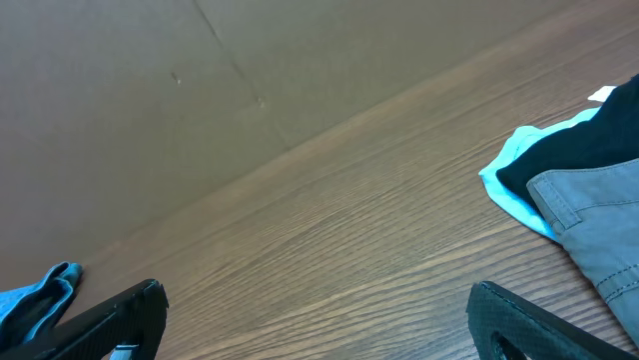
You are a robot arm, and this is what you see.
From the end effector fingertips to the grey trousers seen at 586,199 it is 24.8 cm.
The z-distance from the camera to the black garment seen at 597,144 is 27.6 cm.
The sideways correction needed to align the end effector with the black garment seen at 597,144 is 24.0 cm right.
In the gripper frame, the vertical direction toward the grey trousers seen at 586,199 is down.
